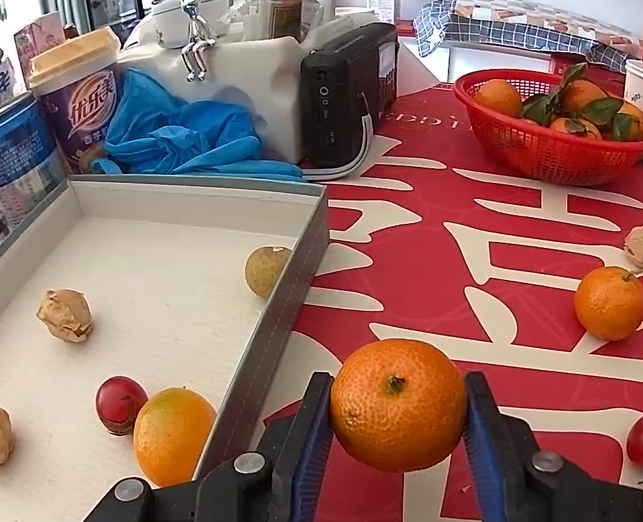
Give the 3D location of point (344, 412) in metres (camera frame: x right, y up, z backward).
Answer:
(0.005, -0.038, -0.099)

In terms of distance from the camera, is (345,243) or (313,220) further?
(345,243)

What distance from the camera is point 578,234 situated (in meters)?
0.216

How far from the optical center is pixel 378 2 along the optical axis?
1439 mm

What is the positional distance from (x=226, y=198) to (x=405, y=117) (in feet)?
0.696

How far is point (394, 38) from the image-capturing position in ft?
1.109

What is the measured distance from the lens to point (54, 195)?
0.252 m

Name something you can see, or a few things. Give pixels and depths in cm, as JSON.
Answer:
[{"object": "grey tray", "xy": [299, 279], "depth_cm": 18.3}, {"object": "mandarin", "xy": [398, 413], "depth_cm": 9.2}]

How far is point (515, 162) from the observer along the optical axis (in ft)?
0.856

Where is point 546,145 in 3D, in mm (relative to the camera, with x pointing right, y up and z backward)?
(140, 76, -228)

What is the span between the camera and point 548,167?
24.2 centimetres

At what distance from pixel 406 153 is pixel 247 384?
0.766 feet

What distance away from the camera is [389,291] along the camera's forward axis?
198 millimetres

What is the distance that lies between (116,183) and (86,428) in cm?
16.3

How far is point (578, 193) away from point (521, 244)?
0.088 m

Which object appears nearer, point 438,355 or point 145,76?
point 438,355

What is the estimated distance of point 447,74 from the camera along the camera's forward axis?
1440mm
